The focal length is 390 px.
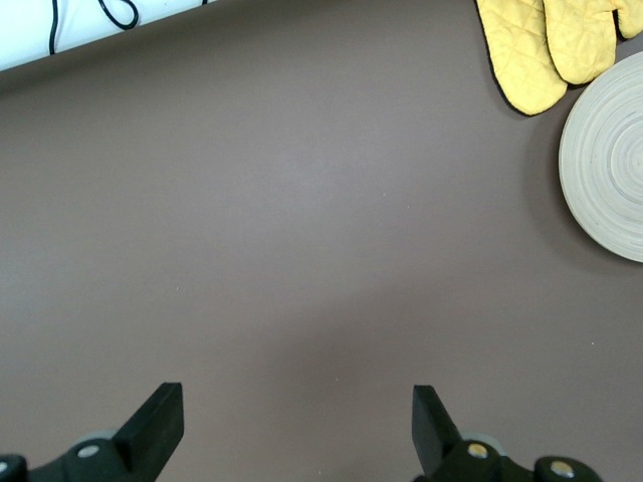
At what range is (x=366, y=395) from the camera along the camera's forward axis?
1.935 feet

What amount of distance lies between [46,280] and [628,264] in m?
0.879

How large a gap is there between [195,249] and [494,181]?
0.456 metres

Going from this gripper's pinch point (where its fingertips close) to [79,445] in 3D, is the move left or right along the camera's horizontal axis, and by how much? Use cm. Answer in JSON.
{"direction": "left", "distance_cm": 5.6}

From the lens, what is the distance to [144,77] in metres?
0.575

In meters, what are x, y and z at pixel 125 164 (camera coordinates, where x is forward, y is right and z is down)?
(0.581, -0.300, -0.122)

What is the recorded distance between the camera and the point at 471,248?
57.5cm

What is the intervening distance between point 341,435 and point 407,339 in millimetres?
179

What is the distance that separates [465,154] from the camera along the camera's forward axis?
569 millimetres

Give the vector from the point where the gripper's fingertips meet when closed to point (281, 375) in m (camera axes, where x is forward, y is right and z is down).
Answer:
(0.427, -0.055, 0.135)

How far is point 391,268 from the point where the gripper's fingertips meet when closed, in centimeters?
42.9

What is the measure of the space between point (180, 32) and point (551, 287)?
0.669m

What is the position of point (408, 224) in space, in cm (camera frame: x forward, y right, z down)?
(57.4, 12.3, -3.1)

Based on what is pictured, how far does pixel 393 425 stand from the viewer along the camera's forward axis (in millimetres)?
591

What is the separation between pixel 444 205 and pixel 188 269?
15.52 inches

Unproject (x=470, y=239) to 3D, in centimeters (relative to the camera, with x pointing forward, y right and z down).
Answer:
(57.5, 21.6, -0.9)

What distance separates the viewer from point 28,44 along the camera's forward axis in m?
0.573

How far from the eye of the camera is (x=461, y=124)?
567mm

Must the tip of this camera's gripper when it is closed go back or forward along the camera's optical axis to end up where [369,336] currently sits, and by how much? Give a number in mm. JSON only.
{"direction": "forward", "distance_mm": 420}

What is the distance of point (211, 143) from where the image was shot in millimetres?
576

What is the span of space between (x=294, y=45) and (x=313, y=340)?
0.438 meters

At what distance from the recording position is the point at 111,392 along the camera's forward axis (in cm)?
59.8
